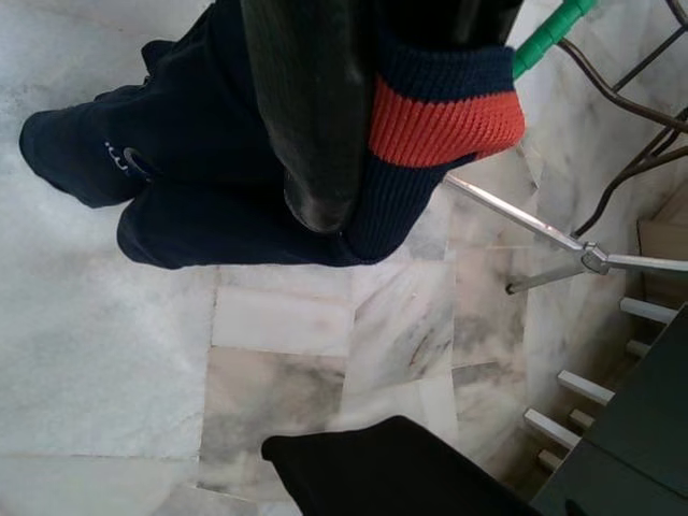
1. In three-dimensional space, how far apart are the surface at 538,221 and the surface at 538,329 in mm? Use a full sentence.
Going straight from the surface at 538,221 to the surface at 538,329 covers 525 mm.
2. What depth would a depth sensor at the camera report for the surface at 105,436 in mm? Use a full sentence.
The camera is separated from the surface at 105,436 by 693 mm.
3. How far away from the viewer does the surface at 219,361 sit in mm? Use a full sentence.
The camera depth at the surface at 219,361 is 769 mm.
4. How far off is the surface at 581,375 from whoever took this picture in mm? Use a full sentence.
The camera sees the surface at 581,375 at a depth of 1484 mm.
